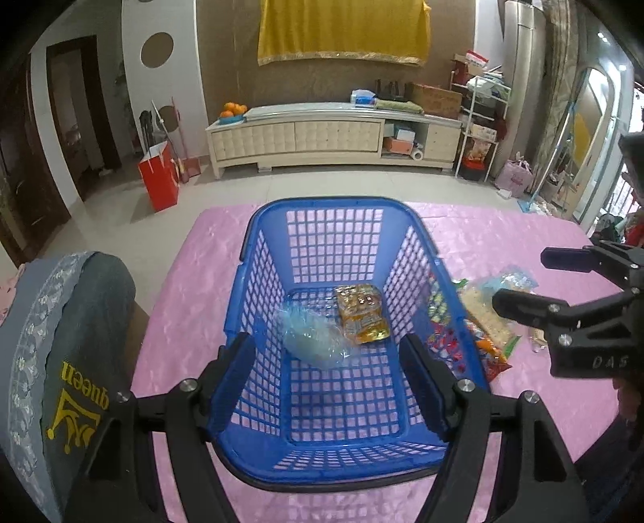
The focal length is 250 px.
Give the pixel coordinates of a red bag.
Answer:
[159, 182]

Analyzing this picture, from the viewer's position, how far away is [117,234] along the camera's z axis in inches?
46.35

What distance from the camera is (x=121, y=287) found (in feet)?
1.53

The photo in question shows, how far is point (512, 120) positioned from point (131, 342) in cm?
240.8

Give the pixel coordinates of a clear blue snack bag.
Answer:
(311,338)

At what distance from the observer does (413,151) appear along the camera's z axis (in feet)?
4.95

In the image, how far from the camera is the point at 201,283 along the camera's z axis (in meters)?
0.35

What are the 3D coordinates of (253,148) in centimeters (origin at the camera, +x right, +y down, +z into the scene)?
(-47.1, -78.8, 142.1)

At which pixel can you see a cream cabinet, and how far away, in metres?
(330, 138), 1.421 metres

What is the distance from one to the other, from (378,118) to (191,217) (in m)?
1.28

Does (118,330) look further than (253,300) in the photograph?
Yes

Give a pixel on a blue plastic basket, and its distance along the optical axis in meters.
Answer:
(266, 258), 0.270 meters

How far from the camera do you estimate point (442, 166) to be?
5.203 ft

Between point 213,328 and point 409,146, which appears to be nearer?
point 213,328

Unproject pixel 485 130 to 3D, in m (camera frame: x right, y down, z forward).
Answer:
(1.127, -0.983, 1.265)

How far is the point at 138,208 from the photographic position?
1.36m

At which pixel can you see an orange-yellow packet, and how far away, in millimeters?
[360, 315], 311 millimeters

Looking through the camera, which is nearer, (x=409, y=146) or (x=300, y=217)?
(x=300, y=217)

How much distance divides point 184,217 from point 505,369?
152.7 cm

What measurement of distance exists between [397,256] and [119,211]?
2045mm

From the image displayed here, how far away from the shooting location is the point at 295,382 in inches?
10.14

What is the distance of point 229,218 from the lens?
469 millimetres
